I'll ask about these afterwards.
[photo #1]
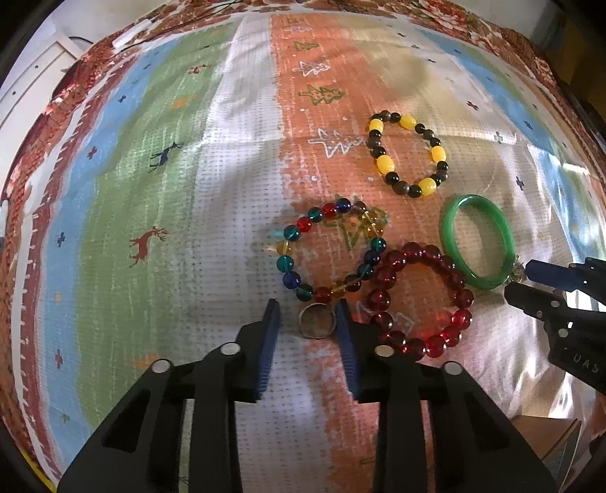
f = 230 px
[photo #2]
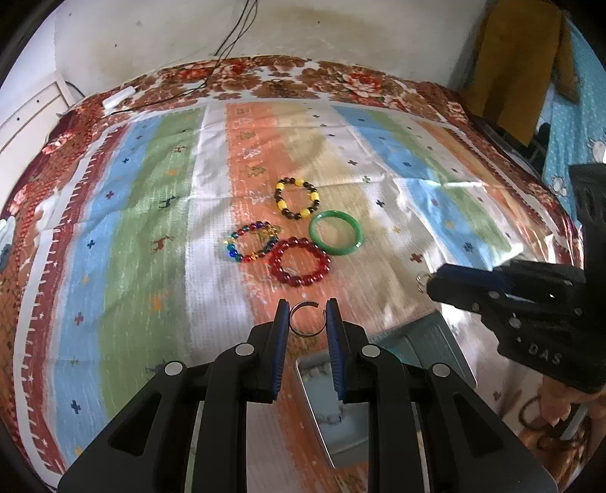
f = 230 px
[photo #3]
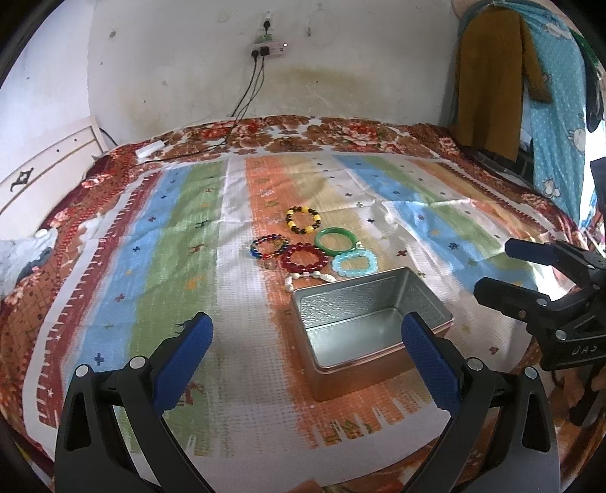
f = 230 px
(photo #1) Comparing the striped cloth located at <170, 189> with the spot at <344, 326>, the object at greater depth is the striped cloth located at <170, 189>.
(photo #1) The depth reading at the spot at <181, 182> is 146 mm.
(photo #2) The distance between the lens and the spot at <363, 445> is 155 mm.
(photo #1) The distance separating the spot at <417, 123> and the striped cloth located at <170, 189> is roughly 205 mm.
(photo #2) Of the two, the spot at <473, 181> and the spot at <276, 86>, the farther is the spot at <276, 86>.
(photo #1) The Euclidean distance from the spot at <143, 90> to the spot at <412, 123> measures 340 mm.
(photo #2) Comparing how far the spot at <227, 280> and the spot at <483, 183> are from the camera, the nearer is the spot at <227, 280>.
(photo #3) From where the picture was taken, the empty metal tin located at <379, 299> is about 265 mm away.
